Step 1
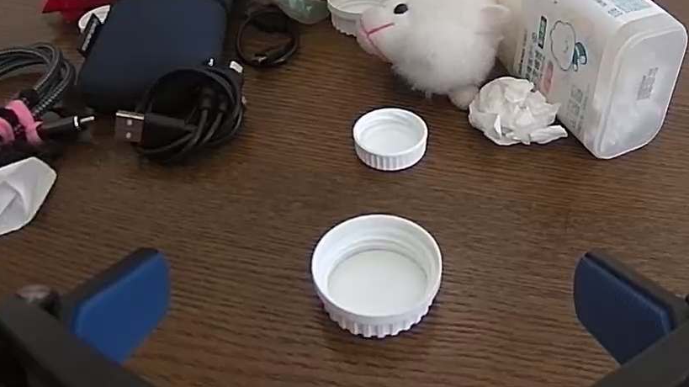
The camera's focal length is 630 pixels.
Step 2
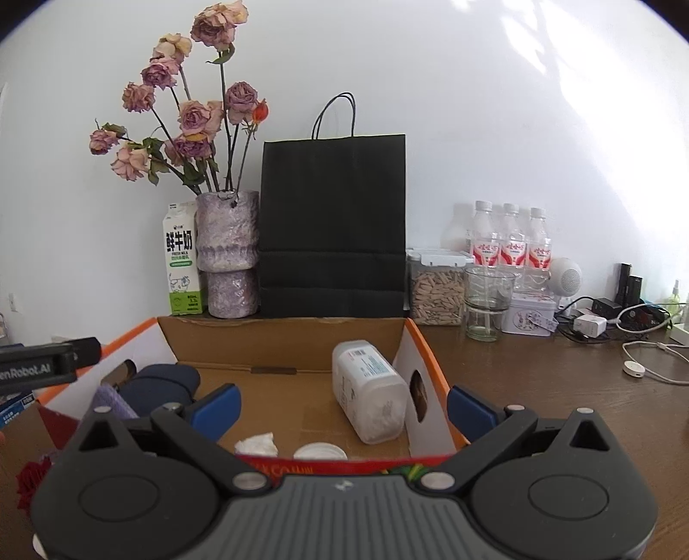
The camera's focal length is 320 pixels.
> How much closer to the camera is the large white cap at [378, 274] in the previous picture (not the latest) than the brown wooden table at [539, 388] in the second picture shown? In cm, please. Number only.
13.9
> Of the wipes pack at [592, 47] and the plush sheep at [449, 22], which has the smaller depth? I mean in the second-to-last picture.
wipes pack
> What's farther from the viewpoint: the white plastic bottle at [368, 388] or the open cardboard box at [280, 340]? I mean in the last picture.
open cardboard box
